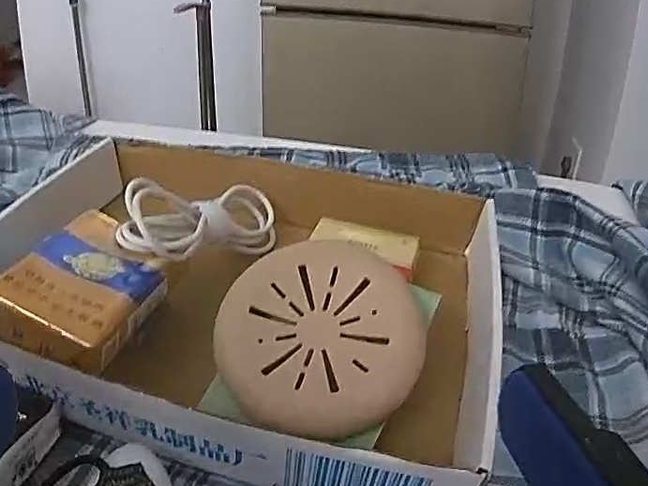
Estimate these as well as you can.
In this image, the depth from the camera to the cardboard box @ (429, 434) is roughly 214 millimetres.
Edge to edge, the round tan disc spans 78 millimetres.
